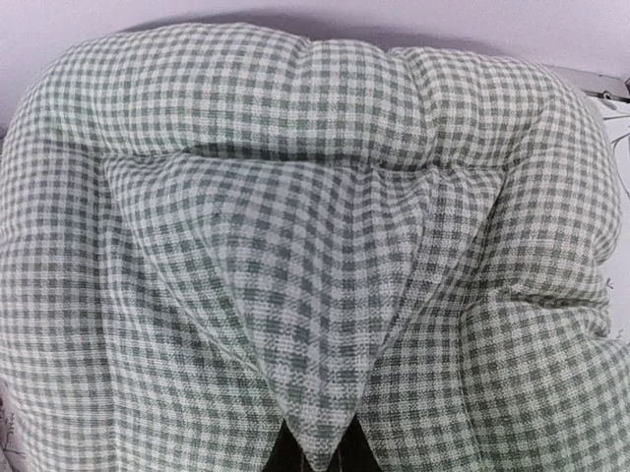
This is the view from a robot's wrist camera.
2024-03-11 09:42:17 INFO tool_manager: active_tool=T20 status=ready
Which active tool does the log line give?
T20

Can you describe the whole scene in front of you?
A padded, puffy item in checked fabric fills most of the view, with part of its cloth pulled up into a point at dark gripper tips at the bottom edge. Behind it is a pale, plain surface, and a whitish area with some dark lines shows at the right.

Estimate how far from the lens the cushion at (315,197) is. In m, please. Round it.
0.11

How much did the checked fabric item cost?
I can't tell from the photo.

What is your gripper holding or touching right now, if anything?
My gripper is pinching a fold of green and white checked fabric.

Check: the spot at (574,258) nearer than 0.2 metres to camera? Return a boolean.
true

